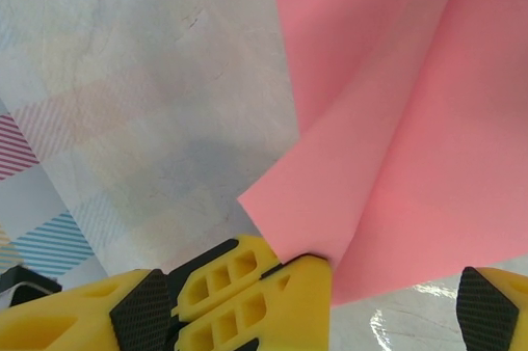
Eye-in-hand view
How much does the wrist need to advance for the fingertips to be even with the salmon-pink paper sheet at <439, 6>? Approx. 5.1 cm
Shift the hand to face the salmon-pink paper sheet at <439, 6>: how much over and up or down? Right by 3.6 cm and up by 5.4 cm
